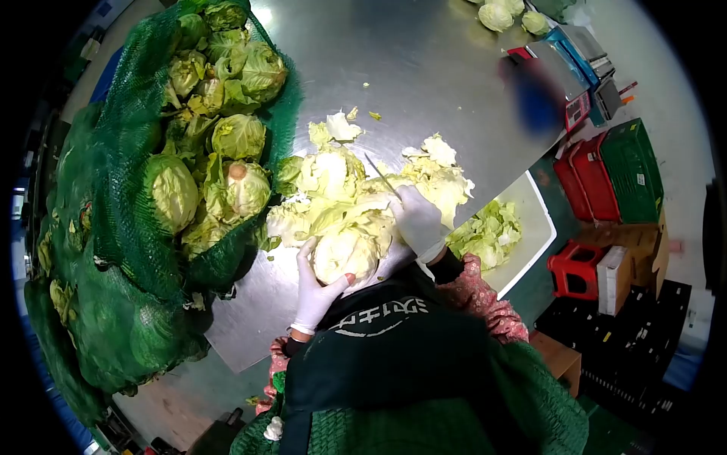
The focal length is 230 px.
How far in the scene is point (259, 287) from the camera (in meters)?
0.484

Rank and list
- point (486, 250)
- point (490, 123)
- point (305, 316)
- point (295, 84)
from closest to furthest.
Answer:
point (305, 316), point (295, 84), point (490, 123), point (486, 250)

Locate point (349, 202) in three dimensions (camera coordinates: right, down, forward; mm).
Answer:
(-34, -66, 429)

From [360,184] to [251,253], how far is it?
0.284 metres

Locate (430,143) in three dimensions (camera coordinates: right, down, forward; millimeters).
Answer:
(142, -211, 475)

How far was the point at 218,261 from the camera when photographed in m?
0.356

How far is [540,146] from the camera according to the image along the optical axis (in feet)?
1.607

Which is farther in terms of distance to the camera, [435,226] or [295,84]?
[295,84]

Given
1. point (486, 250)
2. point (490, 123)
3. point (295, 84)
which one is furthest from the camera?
point (486, 250)

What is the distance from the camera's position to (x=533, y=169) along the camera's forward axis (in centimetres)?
129.9

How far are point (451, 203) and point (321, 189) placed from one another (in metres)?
0.276

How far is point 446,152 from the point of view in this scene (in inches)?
18.40

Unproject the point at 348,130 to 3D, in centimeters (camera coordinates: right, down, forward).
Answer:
(-4.2, -23.0, 46.3)

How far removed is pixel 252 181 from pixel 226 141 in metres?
0.110

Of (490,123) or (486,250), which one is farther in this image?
(486,250)

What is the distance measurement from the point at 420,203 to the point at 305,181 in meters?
0.222

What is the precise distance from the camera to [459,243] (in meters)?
0.867

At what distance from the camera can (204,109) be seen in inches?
12.99

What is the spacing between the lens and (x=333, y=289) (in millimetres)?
359

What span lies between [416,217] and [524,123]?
47.6 centimetres

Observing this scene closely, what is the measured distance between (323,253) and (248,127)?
0.289m

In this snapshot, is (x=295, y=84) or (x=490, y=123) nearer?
(x=295, y=84)

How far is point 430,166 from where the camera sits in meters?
0.427
